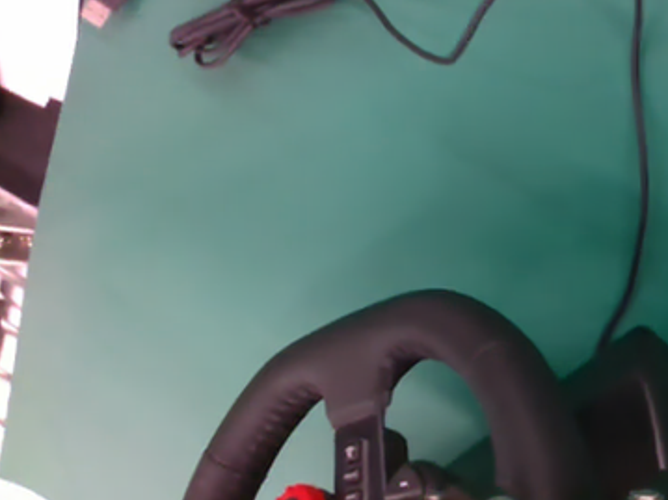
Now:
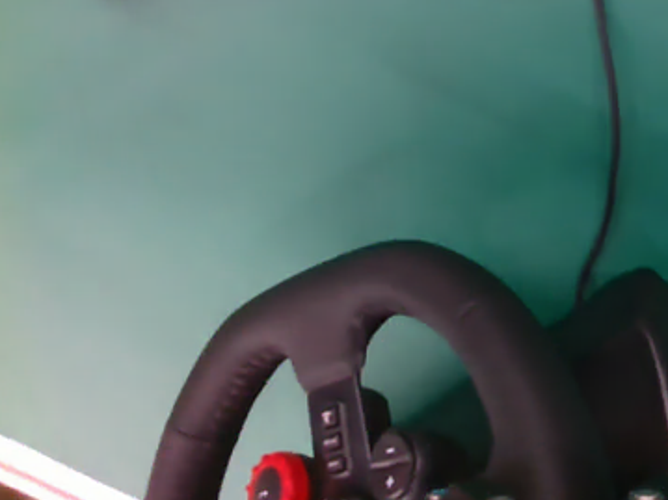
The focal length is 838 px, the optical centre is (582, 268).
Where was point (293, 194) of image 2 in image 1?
[325, 267]
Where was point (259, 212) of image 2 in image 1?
[286, 280]
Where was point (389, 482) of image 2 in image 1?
out of view
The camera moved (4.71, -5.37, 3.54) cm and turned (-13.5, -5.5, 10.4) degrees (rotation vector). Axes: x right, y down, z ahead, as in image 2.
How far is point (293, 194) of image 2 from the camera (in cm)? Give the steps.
Same point in image 1: (325, 267)
Lens distortion: small
With the camera's turn undone = (325, 267) rotated by (13.5, 5.5, -10.4) degrees = (392, 109)
Disparity in x = 392 - 293 = 99 px
Pixels from centre = 392 - 582 = -190 px
Depth = (focal length * move right - pixels from centre * move ahead) / disparity = (838 * 4.71 - (-190) * 3.54) / 99 = (3946.98 - (-672.6)) / 99 = 4619.58 / 99 = 46.7 cm
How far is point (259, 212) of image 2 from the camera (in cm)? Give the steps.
Same point in image 1: (286, 280)
Lens distortion: small
With the camera's turn undone = (286, 280) rotated by (13.5, 5.5, -10.4) degrees = (359, 129)
Disparity in x = 359 - 259 = 100 px
Pixels from centre = 359 - 582 = -223 px
Depth = (focal length * move right - pixels from centre * move ahead) / disparity = (838 * 4.71 - (-223) * 3.54) / 100 = (3946.98 - (-789.42)) / 100 = 4736.4 / 100 = 47.4 cm
